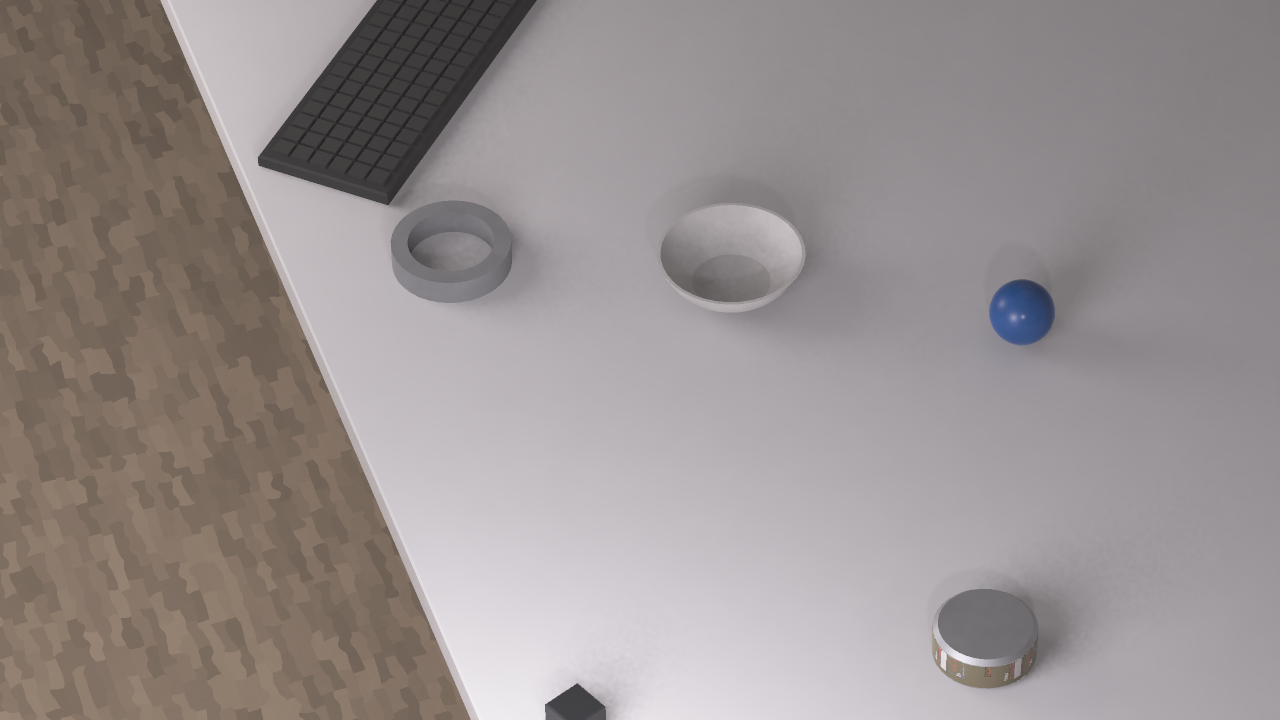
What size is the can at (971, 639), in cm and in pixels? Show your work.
Actual span ≈ 8.4 cm
Opposite edges: (932, 639), (1037, 639)
Apparent span = 1037 - 932 = 105 px
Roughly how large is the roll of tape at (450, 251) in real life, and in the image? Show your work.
Actual span ≈ 10.5 cm
Opposite edges: (391, 251), (511, 251)
Apparent span = 511 - 391 = 120 px
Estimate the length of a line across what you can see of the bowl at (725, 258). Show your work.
Actual span ≈ 12.8 cm
Opposite edges: (657, 258), (804, 258)
Apparent span = 804 - 657 = 147 px
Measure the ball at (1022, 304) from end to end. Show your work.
Actual span ≈ 5.5 cm
Opposite edges: (1022, 279), (1022, 344)
Apparent span = 344 - 279 = 65 px
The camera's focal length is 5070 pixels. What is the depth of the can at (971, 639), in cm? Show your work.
Depth = focal length * actual span / apparent span = 5070 * 8.4 / 105 = 405.6 cm
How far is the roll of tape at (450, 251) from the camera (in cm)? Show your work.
Depth = focal length * actual span / apparent span = 5070 * 10.5 / 120 = 443.6 cm
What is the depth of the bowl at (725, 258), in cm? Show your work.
Depth = focal length * actual span / apparent span = 5070 * 12.8 / 147 = 441.5 cm
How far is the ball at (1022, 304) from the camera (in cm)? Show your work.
Depth = focal length * actual span / apparent span = 5070 * 5.5 / 65 = 429.0 cm
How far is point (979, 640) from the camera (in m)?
4.07
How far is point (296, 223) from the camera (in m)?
4.48
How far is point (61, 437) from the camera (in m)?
5.41
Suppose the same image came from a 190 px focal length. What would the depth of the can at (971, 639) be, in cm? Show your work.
Depth = focal length * actual span / apparent span = 190 * 8.4 / 105 = 15.2 cm
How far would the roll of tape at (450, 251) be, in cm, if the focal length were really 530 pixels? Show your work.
Depth = focal length * actual span / apparent span = 530 * 10.5 / 120 = 46.4 cm
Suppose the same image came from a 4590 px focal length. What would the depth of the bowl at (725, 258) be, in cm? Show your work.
Depth = focal length * actual span / apparent span = 4590 * 12.8 / 147 = 399.7 cm
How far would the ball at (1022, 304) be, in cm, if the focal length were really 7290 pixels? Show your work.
Depth = focal length * actual span / apparent span = 7290 * 5.5 / 65 = 616.8 cm
